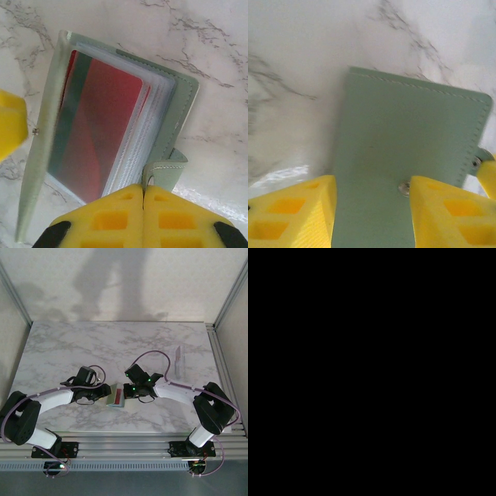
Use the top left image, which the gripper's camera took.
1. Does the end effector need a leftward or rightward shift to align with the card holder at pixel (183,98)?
right
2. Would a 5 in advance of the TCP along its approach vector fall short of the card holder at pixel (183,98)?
no
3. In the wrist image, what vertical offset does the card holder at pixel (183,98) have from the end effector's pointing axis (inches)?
up: 0.8 in
